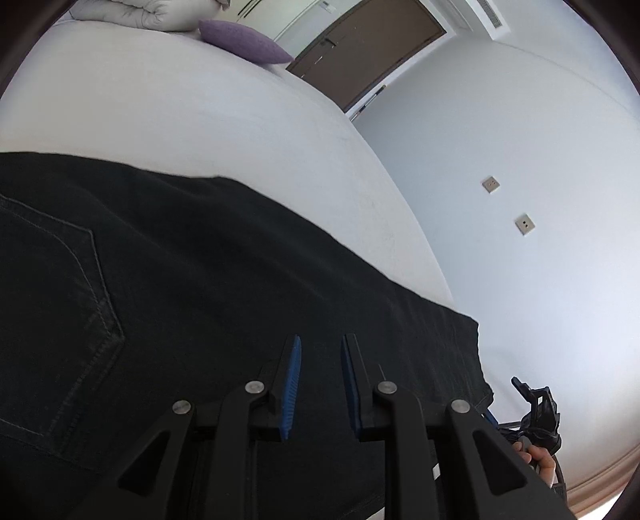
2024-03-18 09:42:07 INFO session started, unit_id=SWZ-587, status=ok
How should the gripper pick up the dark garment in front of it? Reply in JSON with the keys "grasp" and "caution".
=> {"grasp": "pinch a fold or an edge of the fabric between the two jaws", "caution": "lift slowly so the fabric does not slip or drag the bedding"}
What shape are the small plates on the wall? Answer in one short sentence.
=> The small wall plates are square.
Estimate how far from the lens the point at (252, 166) is. Roughly is fine.
=> 26 cm
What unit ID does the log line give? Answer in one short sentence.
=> The unit ID is SWZ-587.
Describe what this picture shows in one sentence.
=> A black two-jawed gripper is held over a pair of black pants spread on a white bed, with a purple pillow, a brown door and a pale wall in the background.
